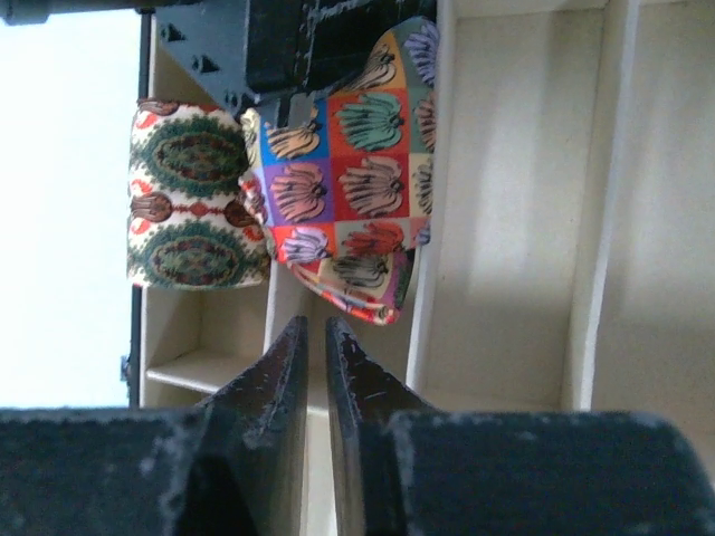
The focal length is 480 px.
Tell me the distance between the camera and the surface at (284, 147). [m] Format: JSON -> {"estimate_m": 0.142}
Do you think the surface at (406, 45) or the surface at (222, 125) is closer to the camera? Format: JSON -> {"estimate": "surface at (406, 45)"}
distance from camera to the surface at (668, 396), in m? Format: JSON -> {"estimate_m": 0.195}
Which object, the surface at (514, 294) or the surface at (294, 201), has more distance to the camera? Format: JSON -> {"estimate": "surface at (514, 294)"}
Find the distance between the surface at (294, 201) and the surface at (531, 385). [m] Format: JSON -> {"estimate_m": 0.132}
